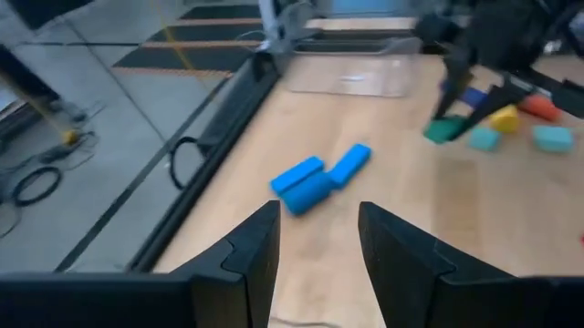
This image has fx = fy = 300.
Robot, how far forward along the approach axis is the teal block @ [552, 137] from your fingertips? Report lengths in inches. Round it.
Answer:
10 in
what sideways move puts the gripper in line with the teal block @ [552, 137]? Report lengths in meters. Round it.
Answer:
right: 0.31 m
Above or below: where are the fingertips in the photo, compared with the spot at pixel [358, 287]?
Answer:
above
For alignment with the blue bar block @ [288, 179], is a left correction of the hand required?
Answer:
yes
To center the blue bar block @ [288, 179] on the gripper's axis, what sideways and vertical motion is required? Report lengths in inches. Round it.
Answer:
left: 1 in, down: 4 in
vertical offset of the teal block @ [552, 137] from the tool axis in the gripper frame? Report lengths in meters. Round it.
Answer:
down: 0.04 m
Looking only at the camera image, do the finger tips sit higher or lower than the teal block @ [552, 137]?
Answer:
lower
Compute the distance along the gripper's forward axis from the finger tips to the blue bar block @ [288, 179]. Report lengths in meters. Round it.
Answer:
0.27 m
